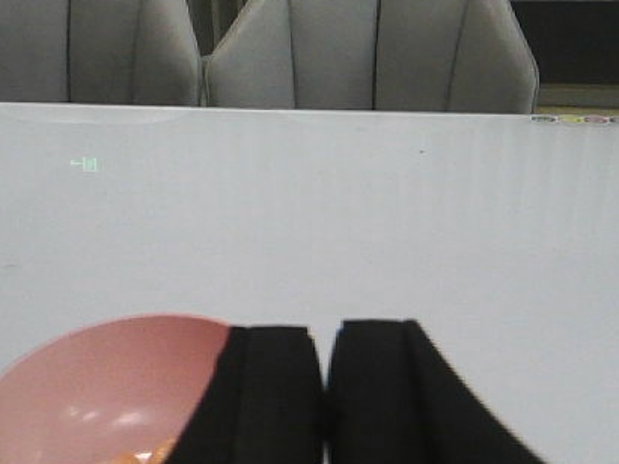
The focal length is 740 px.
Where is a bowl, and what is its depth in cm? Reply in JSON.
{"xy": [112, 389], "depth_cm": 37.4}
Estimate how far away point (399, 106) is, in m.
1.150
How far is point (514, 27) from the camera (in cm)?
103.6
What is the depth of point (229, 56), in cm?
109.6
